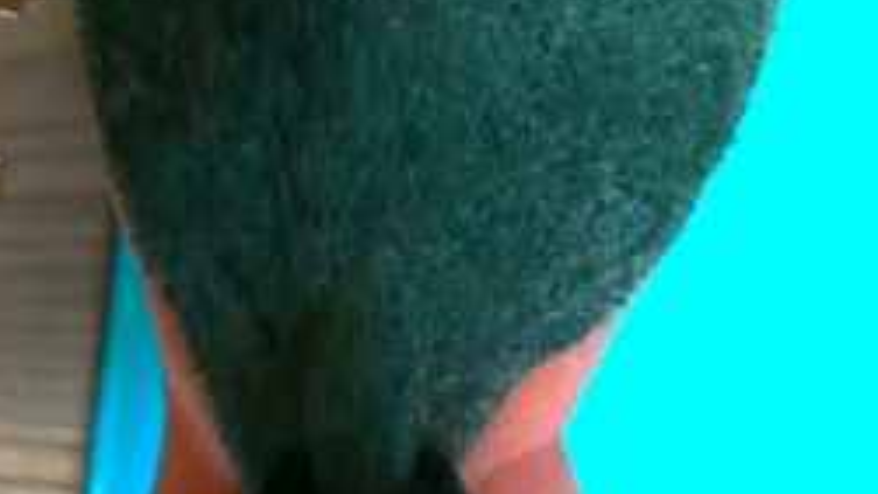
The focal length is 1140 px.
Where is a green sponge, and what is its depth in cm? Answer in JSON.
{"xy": [418, 50], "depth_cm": 8.7}
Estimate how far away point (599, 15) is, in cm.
8.9
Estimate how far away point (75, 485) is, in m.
0.246
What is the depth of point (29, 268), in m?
0.230
